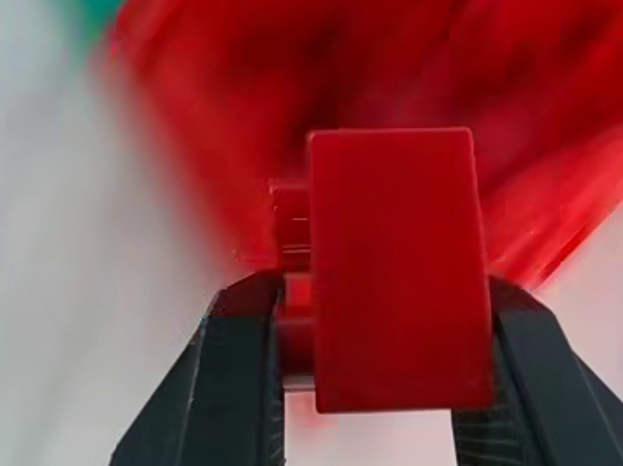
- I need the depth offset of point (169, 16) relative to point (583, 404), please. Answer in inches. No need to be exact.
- 4 inches
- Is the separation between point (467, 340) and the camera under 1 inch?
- No
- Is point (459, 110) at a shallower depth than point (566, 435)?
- No
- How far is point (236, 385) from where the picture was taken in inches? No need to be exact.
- 3 inches
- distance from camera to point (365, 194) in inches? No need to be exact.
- 3 inches
